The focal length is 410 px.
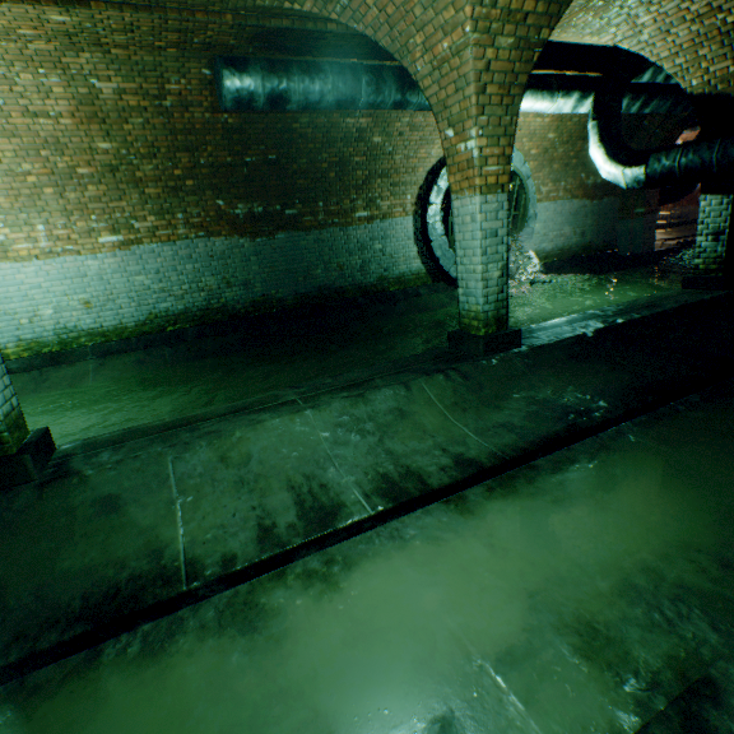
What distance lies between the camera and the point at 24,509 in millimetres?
2899

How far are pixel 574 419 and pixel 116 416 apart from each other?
19.0 feet

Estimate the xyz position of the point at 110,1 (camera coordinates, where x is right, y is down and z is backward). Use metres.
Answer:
(-2.88, -4.09, -4.42)

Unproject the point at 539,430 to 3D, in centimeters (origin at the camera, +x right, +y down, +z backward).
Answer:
(156, 57, -377)

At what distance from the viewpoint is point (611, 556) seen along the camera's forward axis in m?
2.50

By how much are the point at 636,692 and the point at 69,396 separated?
24.6ft

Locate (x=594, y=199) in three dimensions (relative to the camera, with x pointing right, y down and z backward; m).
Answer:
(6.68, -4.95, -12.18)

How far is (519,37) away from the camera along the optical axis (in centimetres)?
391

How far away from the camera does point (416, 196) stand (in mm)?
9553

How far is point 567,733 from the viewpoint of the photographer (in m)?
1.68

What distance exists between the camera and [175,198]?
7.34 m

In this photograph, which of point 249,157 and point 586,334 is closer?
point 586,334

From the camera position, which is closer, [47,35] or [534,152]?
[47,35]

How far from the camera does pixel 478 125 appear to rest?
4.16 metres

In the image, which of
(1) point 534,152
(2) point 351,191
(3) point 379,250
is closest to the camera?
(2) point 351,191

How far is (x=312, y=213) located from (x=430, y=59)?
15.6 feet

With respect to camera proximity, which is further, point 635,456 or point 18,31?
point 18,31

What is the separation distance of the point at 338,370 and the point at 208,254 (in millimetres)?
3888

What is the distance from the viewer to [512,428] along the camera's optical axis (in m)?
3.83

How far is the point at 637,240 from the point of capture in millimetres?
12552

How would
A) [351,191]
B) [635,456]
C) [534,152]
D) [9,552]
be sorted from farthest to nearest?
[534,152] > [351,191] > [635,456] > [9,552]

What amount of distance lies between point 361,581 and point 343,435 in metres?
1.43

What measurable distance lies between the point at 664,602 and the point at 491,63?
452 centimetres
